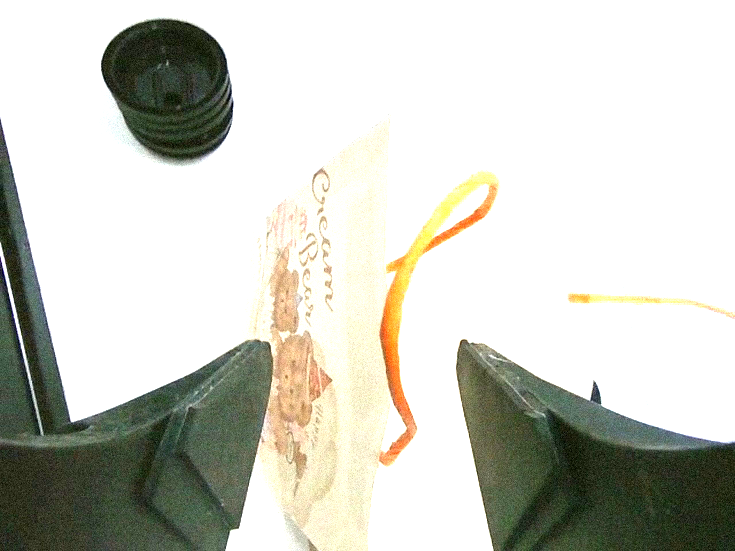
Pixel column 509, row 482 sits 98 millimetres from the camera.
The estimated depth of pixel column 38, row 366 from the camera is 344 millimetres.
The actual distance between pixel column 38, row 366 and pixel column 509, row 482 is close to 375 millimetres.
